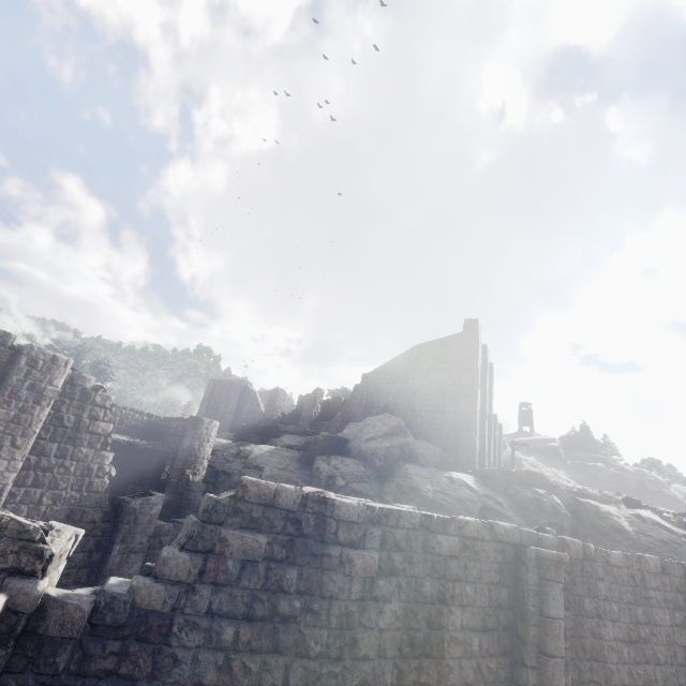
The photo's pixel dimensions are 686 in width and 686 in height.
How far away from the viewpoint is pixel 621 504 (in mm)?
20938

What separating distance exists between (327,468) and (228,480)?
6.77 m

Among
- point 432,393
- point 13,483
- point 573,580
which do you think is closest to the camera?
point 573,580

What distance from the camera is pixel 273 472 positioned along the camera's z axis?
21734 millimetres

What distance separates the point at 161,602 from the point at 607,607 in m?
10.6

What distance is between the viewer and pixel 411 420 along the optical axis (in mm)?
28531

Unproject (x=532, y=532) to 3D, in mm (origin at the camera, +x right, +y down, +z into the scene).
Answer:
(4537, 4537, 8227)

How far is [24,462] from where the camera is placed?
1077 cm

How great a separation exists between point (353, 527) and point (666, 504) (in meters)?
76.4

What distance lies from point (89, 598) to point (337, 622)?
3809mm

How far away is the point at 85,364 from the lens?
1355 inches

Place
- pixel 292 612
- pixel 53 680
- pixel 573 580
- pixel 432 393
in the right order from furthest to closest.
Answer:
pixel 432 393, pixel 573 580, pixel 292 612, pixel 53 680

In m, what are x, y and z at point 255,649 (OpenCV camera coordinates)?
(-1.36, 4.75, 5.32)

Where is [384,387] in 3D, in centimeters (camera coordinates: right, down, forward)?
(372, 401, 3095)

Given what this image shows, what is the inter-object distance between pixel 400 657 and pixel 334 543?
7.63 feet

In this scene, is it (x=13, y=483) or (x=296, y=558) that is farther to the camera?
(x=13, y=483)

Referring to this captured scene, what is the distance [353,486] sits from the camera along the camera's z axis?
1903 centimetres

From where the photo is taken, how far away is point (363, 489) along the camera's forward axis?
63.0 feet

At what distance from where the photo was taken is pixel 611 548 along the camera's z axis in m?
17.7

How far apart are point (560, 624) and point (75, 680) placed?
8.62 metres

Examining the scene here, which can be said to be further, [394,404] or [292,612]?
[394,404]

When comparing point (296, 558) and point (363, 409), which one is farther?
point (363, 409)

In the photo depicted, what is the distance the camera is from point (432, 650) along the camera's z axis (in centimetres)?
648
